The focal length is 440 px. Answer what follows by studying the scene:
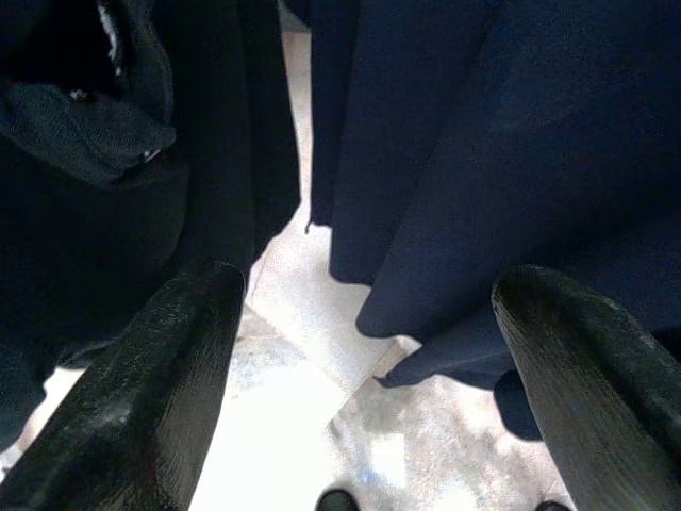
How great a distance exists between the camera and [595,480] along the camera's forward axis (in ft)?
0.222

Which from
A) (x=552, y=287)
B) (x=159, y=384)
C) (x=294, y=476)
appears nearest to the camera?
(x=159, y=384)

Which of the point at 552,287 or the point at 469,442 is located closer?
the point at 552,287

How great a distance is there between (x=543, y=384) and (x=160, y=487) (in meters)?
0.069

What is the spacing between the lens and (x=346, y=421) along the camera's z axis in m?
0.629

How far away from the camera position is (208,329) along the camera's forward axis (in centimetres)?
7.3

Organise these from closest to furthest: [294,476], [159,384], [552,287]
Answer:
[159,384] < [552,287] < [294,476]

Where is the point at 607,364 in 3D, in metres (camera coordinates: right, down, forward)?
(0.039, 0.017, 0.064)

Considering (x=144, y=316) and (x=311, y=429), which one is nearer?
(x=144, y=316)

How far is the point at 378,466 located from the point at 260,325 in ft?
0.888

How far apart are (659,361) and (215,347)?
0.232 ft

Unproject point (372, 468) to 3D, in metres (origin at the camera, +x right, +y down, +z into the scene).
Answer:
(0.039, 0.306, 0.608)

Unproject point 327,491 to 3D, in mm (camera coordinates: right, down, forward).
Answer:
(-26, 331, 595)

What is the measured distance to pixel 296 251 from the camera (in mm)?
716

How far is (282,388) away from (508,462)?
346 mm

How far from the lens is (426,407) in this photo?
2.099 feet

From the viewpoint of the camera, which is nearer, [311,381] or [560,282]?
[560,282]

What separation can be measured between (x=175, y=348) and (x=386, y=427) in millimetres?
618

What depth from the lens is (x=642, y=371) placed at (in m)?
0.061

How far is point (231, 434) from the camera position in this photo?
2.016ft

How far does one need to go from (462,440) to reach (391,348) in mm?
166

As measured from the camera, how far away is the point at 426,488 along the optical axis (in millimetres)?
602

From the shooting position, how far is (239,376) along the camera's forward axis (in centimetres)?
64.4
